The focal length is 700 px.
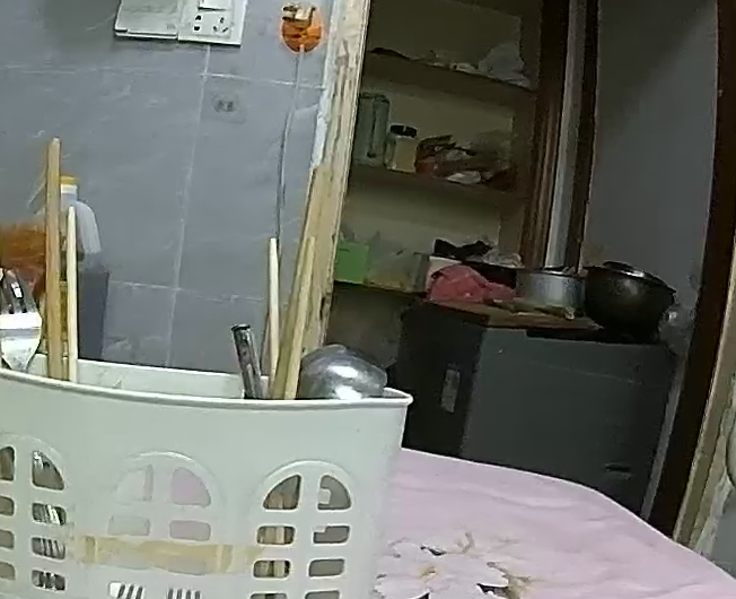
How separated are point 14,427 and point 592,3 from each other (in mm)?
2359

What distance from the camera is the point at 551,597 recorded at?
397mm

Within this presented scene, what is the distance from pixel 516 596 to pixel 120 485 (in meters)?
0.272

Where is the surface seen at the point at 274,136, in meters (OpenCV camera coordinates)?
(-0.118, -0.222, 0.912)

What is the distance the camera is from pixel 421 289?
7.147 feet

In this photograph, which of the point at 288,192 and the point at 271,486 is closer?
the point at 271,486

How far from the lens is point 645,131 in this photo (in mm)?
1754

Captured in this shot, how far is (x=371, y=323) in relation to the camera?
7.437 feet

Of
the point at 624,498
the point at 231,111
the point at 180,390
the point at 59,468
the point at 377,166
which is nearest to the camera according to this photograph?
the point at 59,468

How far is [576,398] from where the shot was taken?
1396 mm

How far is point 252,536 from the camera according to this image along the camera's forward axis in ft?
0.782

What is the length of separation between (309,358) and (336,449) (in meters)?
0.071

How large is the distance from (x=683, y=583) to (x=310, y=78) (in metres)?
0.754

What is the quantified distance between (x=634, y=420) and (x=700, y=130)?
69.9cm

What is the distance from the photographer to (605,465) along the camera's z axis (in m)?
1.423

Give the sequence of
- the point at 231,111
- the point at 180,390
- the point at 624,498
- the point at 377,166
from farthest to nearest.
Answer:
the point at 377,166
the point at 624,498
the point at 231,111
the point at 180,390

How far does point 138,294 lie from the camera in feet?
2.914

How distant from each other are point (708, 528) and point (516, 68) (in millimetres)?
1693

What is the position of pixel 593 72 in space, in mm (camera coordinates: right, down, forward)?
(739, -762, 2105)

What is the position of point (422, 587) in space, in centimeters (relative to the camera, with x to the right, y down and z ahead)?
(3.5, 16.4, 37.6)

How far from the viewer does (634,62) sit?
6.000 ft

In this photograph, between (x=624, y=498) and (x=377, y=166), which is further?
(x=377, y=166)
